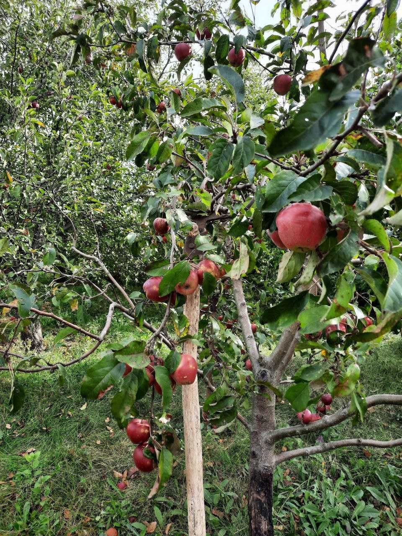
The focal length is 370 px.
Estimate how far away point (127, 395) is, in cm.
57.2
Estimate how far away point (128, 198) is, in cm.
377.8
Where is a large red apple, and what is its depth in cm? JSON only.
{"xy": [301, 227], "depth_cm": 51.0}
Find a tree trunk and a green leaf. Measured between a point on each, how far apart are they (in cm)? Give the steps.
Tree trunk: at (33, 336), depth ~ 379.5 cm
Green leaf: at (313, 123), depth ~ 37.8 cm
Difference across the image ~ 199.7 cm
Depth difference = 379.5 - 37.8 = 341.7 cm
Distance = sqrt(difference across the image**2 + depth difference**2) = sqrt(199.7**2 + 341.7**2) = 395.8 cm
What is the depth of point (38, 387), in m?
2.895
